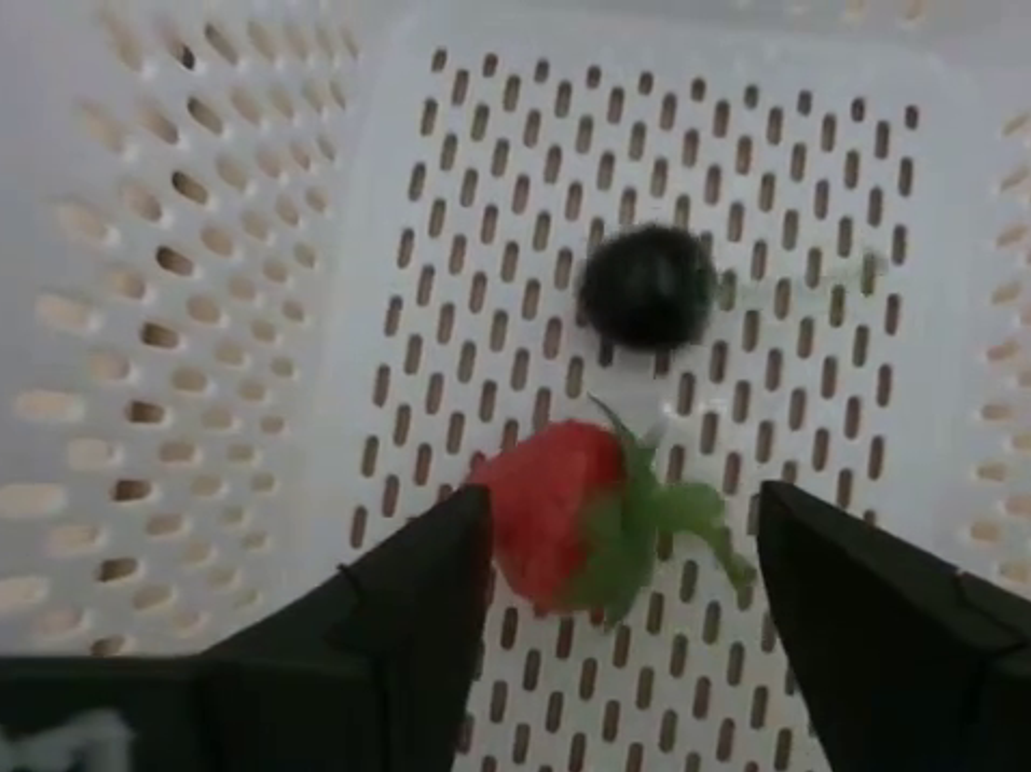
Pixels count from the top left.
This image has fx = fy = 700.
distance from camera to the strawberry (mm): 132
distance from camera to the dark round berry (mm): 140
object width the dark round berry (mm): 29
